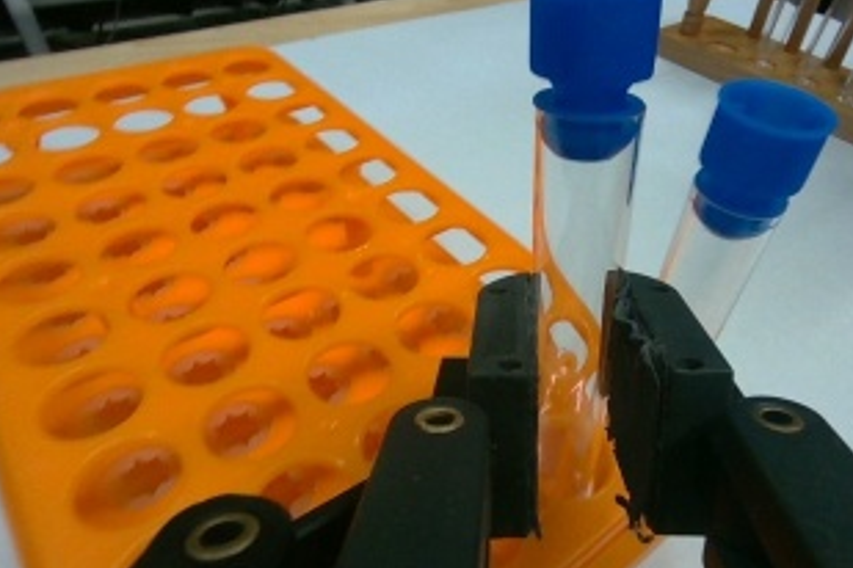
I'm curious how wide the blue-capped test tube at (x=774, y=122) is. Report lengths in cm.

approx. 1.4 centimetres

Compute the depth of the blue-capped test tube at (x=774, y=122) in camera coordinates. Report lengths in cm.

approx. 8.1 centimetres

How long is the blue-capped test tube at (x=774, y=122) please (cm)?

approx. 3.3 centimetres

